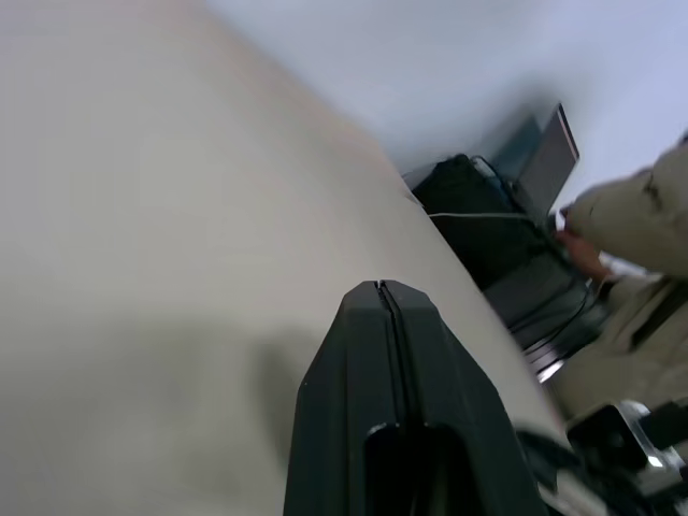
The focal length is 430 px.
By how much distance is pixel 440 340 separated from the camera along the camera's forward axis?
0.069 m

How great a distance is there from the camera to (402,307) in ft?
0.249

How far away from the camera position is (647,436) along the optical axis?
0.647 ft

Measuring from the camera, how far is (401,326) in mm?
72

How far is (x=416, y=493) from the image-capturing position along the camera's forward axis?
6.3 cm

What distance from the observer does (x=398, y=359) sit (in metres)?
0.068

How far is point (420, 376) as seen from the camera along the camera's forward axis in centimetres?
6.3

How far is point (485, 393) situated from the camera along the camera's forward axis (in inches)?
2.53

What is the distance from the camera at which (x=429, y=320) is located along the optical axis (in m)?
0.073
